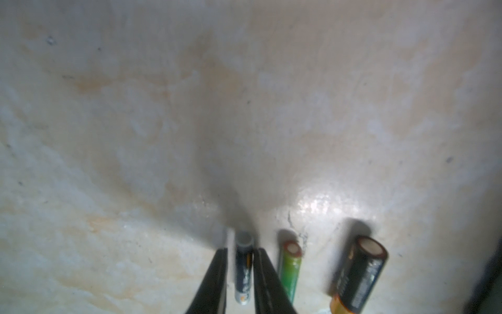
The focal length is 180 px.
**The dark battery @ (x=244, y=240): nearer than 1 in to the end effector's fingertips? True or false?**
true

